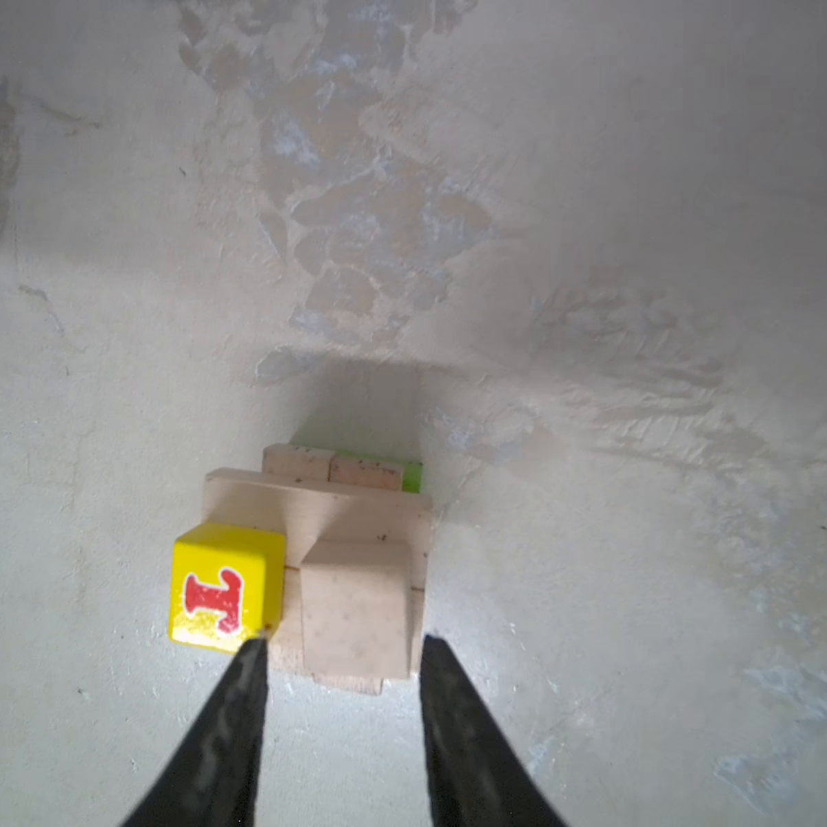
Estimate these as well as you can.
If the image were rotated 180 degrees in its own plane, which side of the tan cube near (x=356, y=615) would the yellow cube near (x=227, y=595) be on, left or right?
right
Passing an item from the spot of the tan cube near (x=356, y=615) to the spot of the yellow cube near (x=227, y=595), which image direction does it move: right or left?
left
